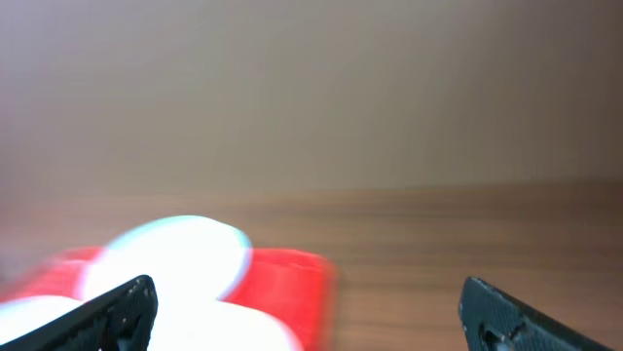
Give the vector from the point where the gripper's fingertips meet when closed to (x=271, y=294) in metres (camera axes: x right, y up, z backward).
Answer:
(-0.045, -0.110, -0.285)

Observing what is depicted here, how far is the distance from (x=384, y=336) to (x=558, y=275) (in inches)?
8.58

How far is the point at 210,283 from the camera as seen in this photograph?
412 mm

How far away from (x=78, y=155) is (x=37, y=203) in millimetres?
205

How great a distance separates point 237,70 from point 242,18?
0.292 feet

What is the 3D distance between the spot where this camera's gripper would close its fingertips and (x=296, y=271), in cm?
33.3

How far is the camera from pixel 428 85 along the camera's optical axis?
0.542 meters

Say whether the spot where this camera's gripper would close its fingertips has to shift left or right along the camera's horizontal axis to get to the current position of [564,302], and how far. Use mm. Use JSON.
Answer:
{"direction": "right", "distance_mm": 261}

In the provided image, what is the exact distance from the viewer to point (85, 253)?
528 mm

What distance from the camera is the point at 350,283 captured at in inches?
15.18

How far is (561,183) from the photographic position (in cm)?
55.0

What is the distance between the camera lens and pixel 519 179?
58.1 cm

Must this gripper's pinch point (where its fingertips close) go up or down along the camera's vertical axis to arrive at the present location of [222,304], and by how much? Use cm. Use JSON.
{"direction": "down", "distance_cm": 11.7}

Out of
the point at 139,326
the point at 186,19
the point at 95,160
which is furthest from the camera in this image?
the point at 95,160

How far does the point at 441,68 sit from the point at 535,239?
297mm

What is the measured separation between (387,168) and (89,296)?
0.518 metres

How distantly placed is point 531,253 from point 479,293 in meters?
0.394

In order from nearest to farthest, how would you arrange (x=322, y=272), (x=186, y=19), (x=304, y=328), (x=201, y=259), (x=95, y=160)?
(x=304, y=328)
(x=322, y=272)
(x=201, y=259)
(x=186, y=19)
(x=95, y=160)

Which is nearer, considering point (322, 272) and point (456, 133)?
point (322, 272)

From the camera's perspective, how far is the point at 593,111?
1.706ft

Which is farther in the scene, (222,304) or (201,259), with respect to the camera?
(201,259)

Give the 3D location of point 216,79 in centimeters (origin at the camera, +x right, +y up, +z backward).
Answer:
(-17.3, 17.7, -59.1)

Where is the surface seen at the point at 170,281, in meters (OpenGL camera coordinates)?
(-0.187, -0.145, -0.425)

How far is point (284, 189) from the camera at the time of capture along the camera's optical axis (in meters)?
0.664

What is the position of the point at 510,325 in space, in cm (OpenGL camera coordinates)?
(4.6, -3.5, -7.2)

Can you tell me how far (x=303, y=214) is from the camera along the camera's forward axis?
566 mm

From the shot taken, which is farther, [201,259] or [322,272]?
[201,259]
